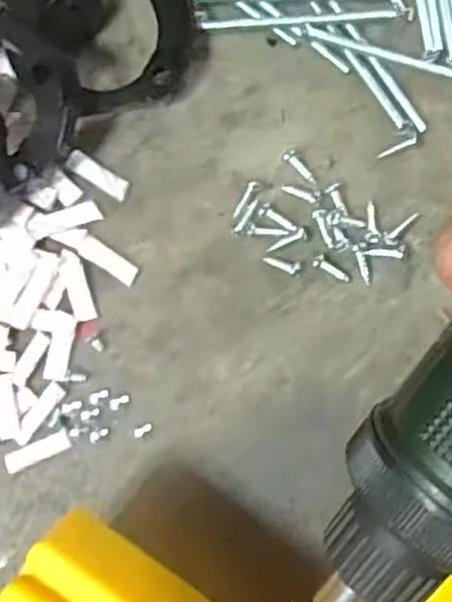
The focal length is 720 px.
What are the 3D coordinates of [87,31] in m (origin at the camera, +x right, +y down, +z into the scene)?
(-0.045, -0.090, 0.255)

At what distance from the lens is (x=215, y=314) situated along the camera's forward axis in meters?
0.240

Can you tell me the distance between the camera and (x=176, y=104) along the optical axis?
0.819 ft

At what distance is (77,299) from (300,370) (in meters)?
0.078

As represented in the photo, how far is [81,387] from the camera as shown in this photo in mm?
244

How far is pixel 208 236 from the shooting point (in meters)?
0.242

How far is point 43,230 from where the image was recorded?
249mm

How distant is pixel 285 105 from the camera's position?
0.244 meters

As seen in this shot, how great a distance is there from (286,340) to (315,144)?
6.6 centimetres

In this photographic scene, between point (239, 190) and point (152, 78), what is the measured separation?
0.044 metres

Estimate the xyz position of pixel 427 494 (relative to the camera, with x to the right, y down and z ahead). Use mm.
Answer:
(39, 37, 132)

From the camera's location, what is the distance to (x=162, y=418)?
0.787 ft

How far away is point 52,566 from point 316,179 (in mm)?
142

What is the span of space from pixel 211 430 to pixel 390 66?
132mm

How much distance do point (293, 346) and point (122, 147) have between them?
3.47 inches

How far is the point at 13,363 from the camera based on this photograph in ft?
0.811

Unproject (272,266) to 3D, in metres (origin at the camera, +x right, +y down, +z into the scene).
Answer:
(0.016, -0.011, 0.237)

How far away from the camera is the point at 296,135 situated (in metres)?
0.242
